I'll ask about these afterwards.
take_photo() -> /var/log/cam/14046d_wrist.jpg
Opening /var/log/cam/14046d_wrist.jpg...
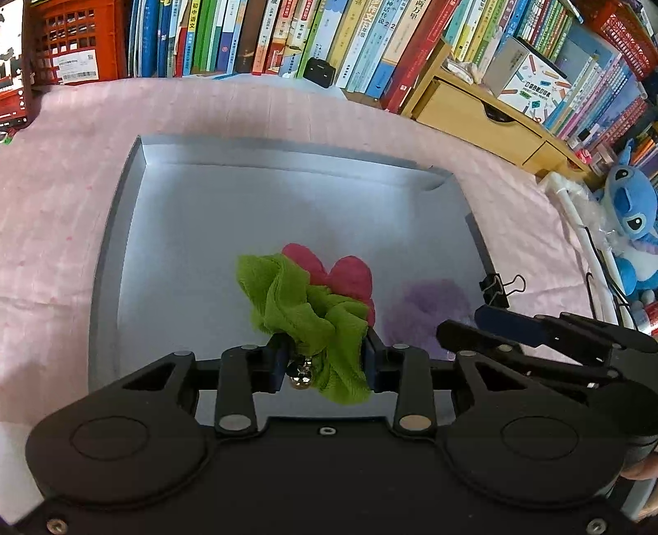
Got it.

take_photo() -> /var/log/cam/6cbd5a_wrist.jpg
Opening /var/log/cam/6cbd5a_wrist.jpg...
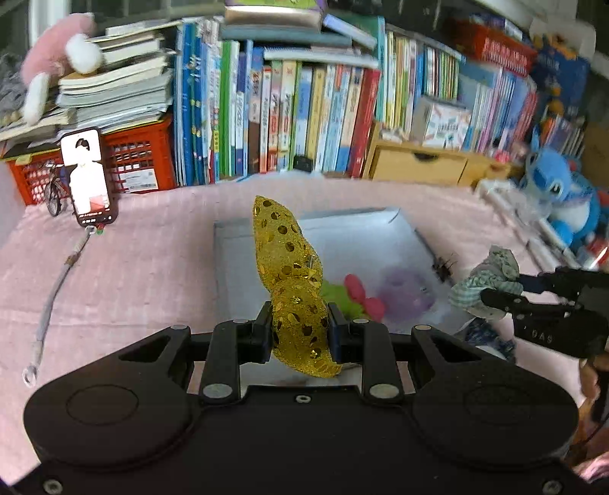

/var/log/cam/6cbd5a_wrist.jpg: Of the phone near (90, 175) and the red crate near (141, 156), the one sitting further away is the red crate.
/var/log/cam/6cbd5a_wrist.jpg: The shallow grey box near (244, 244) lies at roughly 394 millimeters from the camera.
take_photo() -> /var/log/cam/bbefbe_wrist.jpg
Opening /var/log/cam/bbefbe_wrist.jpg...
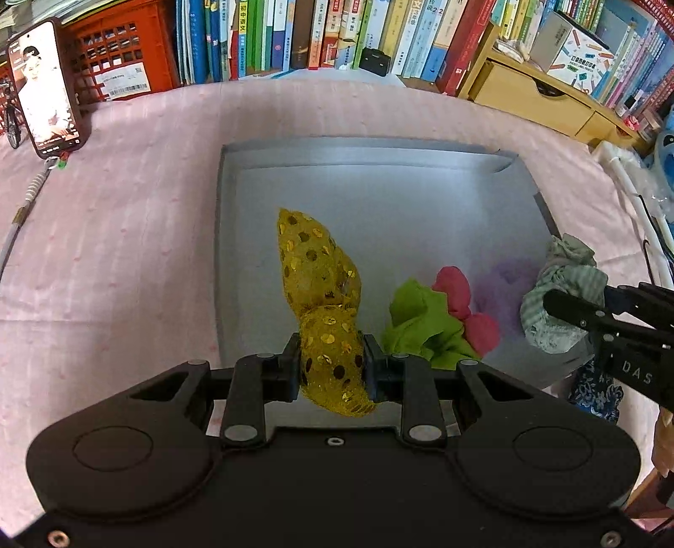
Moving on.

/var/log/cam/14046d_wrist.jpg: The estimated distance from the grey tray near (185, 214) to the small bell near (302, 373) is 150 millimeters.
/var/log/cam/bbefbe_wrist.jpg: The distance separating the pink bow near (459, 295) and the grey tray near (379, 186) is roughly 123 millimeters.
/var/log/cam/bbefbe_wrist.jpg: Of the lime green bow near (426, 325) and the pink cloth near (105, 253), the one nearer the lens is the lime green bow.
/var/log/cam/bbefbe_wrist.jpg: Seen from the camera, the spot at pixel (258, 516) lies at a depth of 38 millimeters.
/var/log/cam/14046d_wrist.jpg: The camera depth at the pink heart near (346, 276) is 163 millimeters.
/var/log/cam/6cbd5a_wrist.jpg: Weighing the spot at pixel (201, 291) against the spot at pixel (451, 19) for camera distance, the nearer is the spot at pixel (201, 291).
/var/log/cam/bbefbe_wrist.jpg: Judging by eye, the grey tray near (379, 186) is 267 millimeters from the camera.
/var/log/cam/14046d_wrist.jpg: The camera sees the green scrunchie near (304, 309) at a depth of 133 millimeters.
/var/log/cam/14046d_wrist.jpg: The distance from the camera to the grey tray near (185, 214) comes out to 210 millimeters.
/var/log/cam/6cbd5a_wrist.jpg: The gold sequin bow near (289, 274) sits 145 millimeters from the camera.
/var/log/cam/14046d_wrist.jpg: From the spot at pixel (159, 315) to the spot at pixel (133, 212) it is 83 millimeters.
